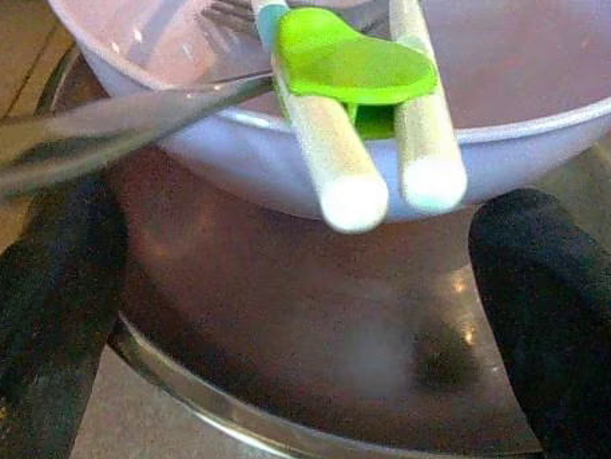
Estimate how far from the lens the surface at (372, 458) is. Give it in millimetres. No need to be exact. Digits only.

78

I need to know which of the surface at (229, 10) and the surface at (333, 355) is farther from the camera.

surface at (229, 10)

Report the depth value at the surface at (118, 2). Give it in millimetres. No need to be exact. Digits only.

132

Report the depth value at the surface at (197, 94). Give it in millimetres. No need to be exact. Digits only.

80

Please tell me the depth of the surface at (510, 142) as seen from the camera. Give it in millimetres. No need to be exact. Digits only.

79

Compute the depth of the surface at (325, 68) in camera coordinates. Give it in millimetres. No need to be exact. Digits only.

73

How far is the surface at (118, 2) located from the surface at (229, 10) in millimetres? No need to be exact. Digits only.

38

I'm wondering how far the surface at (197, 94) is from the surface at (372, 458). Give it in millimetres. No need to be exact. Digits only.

59

